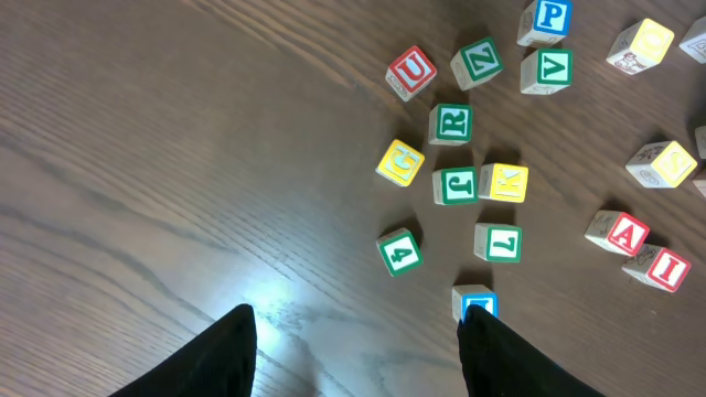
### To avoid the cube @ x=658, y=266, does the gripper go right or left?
Left

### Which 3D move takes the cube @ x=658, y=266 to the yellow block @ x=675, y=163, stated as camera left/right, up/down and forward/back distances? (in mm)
Right: 13 mm, up: 88 mm, back: 2 mm

